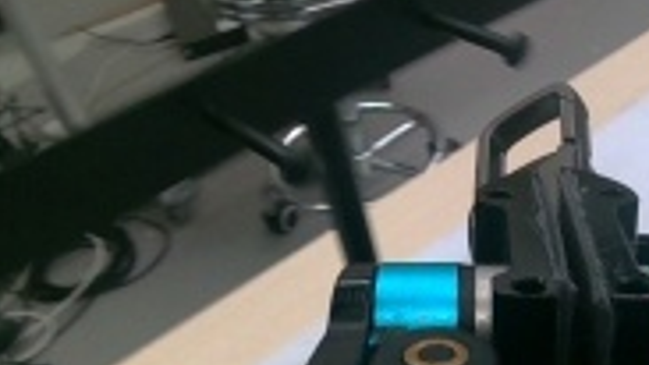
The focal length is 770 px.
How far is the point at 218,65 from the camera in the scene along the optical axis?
20.2cm

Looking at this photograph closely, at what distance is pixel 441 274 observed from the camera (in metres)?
0.093

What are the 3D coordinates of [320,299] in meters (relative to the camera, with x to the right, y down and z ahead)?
(0.000, 0.064, 0.424)

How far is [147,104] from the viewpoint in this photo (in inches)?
7.66

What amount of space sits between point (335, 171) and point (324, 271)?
212 mm

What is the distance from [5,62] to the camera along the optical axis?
262.0 cm

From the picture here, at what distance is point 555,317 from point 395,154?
1456 millimetres

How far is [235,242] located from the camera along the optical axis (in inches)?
72.26

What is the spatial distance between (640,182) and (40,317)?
5.268 ft

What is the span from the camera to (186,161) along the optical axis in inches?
7.98

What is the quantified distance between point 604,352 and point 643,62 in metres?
0.499

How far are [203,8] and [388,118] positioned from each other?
37.25 inches

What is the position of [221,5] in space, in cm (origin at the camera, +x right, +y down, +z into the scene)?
(-13.5, -24.7, 114.7)

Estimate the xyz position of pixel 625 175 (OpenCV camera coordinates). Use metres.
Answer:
(0.173, -0.005, 0.422)

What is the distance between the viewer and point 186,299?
5.652 feet

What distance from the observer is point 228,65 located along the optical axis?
0.202 m

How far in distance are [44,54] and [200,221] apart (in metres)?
0.484

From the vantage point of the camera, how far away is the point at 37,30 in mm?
1786
